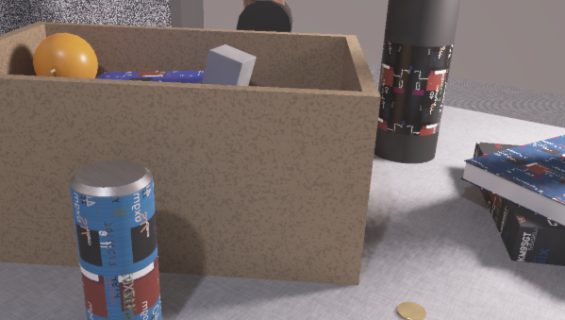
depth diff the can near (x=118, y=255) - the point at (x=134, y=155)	-9.3 centimetres
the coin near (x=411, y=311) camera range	45.4 centimetres
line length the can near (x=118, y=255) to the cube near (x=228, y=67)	27.4 centimetres
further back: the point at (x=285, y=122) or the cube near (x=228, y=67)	the cube near (x=228, y=67)
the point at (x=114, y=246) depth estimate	35.5 centimetres
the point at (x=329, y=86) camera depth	67.6 centimetres
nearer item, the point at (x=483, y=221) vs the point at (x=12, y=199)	the point at (x=12, y=199)
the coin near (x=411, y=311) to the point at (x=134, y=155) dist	25.9 centimetres
